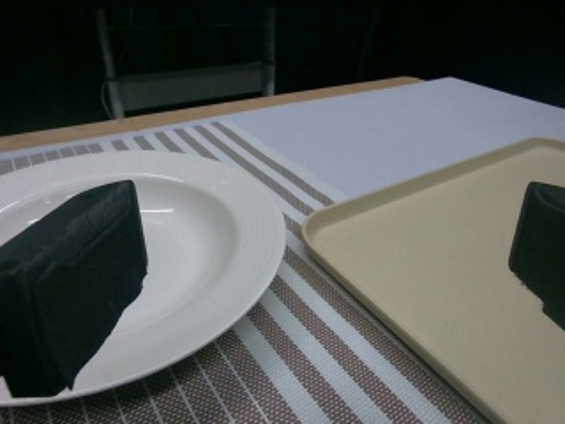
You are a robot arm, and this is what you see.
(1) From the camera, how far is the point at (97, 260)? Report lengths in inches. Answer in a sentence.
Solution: The range from the camera to the point at (97, 260) is 2.8 in.
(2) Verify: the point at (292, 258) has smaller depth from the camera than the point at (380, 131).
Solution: yep
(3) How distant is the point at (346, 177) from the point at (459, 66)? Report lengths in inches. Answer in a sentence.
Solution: The direct distance between the point at (459, 66) and the point at (346, 177) works out to 29.0 in.
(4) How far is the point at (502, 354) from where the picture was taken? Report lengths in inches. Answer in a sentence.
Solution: The point at (502, 354) sits 7.8 in from the camera.
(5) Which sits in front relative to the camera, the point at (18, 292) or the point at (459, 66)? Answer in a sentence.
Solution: Of the two, the point at (18, 292) and the point at (459, 66), the one nearest the camera is the point at (18, 292).
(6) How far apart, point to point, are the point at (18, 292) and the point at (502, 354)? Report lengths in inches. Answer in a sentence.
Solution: The vector from the point at (18, 292) to the point at (502, 354) has a length of 8.7 in.
